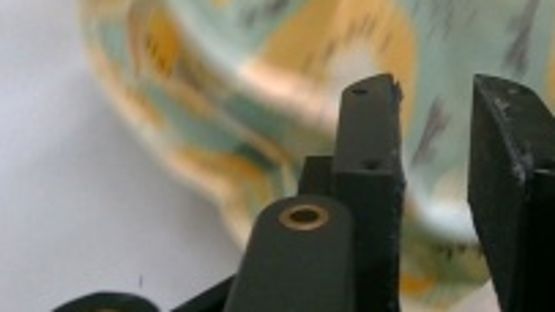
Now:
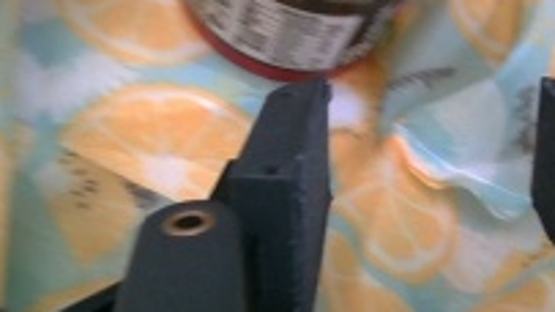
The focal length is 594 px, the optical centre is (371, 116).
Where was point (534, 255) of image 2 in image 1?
out of view
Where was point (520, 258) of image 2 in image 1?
out of view
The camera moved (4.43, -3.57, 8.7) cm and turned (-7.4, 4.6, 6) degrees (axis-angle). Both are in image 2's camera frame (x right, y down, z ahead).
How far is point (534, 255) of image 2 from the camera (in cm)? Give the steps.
In image 1: out of view, so can't triangulate
Estimated depth: about 15.7 cm
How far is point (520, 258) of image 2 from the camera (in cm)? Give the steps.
In image 1: out of view, so can't triangulate
Estimated depth: about 15.8 cm
